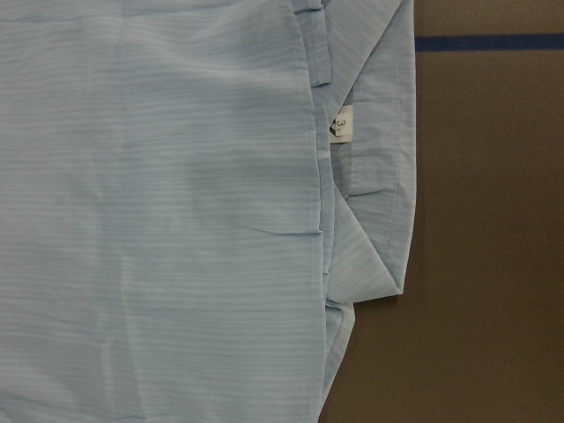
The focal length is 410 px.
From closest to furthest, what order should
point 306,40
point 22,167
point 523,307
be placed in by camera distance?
point 523,307 < point 306,40 < point 22,167

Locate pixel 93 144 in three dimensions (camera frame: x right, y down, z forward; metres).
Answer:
(-0.150, -0.052, 0.323)

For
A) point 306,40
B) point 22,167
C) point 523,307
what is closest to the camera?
point 523,307

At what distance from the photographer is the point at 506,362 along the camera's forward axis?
24.9 cm

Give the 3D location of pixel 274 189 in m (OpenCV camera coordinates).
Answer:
(-0.006, -0.015, 0.287)

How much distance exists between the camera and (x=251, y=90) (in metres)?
0.291

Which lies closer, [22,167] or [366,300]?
[366,300]

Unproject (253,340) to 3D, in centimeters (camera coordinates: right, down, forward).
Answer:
(-2.1, 9.2, 28.7)

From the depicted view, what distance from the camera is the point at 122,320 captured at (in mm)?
312

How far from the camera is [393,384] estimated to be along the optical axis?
10.39 inches

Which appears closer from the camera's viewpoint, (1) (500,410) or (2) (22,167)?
(1) (500,410)

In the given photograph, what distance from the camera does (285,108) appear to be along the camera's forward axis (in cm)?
28.5

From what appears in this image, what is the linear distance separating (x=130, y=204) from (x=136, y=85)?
9.3cm

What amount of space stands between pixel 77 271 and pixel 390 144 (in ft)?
0.847

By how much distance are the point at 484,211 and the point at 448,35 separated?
0.115 metres

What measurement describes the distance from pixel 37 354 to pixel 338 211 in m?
0.269

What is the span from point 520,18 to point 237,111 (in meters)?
0.192

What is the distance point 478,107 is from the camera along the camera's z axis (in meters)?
0.258

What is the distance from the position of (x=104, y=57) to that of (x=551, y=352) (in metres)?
0.373

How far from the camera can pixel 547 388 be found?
243 mm

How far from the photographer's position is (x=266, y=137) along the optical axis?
288 mm

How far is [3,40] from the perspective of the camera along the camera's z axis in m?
0.346

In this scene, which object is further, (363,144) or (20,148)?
(20,148)
